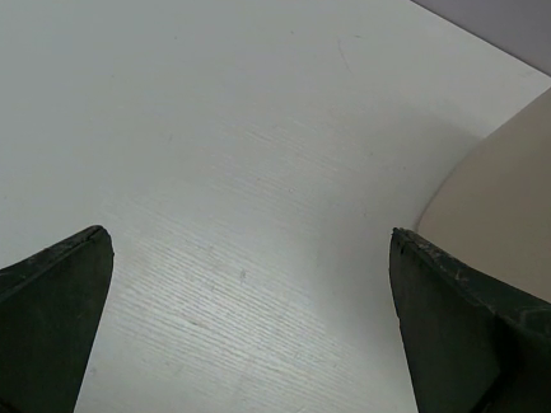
[request] How far into the scene is the surface at (18, 15), counting from the camera?
[reply] 16.1 in.
[request] So how far away from us is the surface at (537, 0) in this picture?
[reply] 18.8 in.
[request] Which is farther away in this picture, the surface at (154, 163) or the surface at (313, 85)?
[reply] The surface at (313, 85).
[request] The surface at (281, 375) — depth?
[reply] 14.6 in.
[request] Please tell me the depth of the surface at (227, 66) as seen from the camera.
[reply] 17.5 in.
[request] What depth would a depth sensor at the camera report for the surface at (393, 78)?
[reply] 19.2 in.
